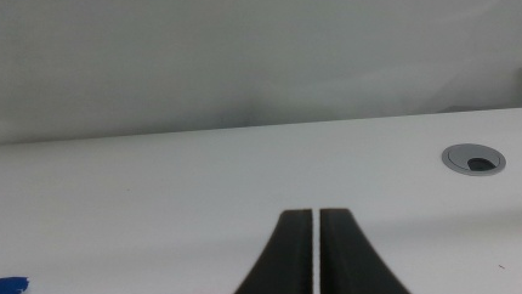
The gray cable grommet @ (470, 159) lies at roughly 529 mm from the camera.
